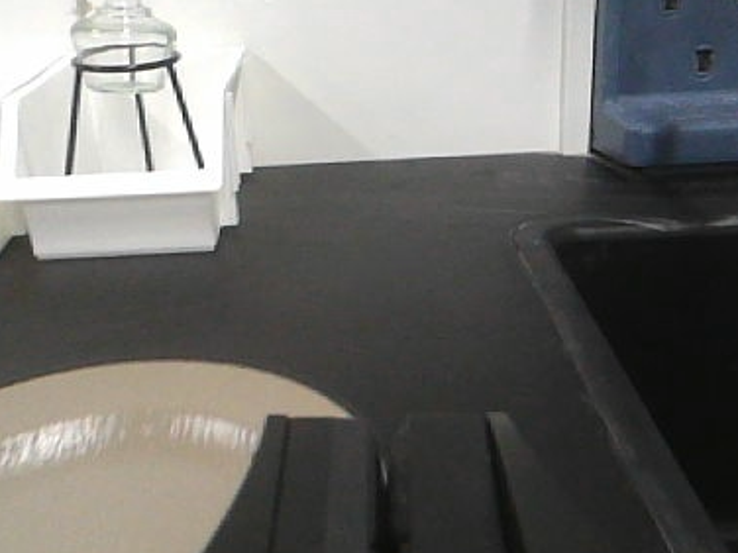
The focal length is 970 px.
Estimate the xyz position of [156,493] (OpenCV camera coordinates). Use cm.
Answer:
(-8.2, 8.4, 38.4)

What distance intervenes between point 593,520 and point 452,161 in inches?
20.39

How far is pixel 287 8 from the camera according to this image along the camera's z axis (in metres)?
0.852

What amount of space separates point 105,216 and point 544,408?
355 mm

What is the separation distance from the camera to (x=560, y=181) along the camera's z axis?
818 mm

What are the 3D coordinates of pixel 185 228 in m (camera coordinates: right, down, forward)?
(-0.131, -0.035, 0.699)

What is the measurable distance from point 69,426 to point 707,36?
659mm

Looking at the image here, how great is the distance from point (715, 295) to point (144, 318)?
0.417 m

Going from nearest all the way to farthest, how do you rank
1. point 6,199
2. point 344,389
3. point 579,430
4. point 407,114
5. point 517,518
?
point 517,518, point 579,430, point 344,389, point 6,199, point 407,114

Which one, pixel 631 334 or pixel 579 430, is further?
pixel 631 334

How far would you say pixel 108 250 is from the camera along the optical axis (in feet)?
2.315

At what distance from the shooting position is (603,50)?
0.850 m

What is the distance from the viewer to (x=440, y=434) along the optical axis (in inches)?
4.46

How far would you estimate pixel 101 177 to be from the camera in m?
0.673

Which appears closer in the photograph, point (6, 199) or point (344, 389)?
point (344, 389)

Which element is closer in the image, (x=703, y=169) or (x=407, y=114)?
(x=703, y=169)

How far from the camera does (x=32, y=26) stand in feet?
2.796

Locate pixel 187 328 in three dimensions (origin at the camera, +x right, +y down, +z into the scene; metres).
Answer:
(-0.110, 0.031, 0.595)

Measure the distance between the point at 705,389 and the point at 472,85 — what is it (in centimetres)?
33.6

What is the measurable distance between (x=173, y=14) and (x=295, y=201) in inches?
8.13

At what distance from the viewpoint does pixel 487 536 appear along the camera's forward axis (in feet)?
0.318

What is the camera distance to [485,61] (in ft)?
2.874

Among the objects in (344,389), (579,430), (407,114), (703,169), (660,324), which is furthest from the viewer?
(407,114)
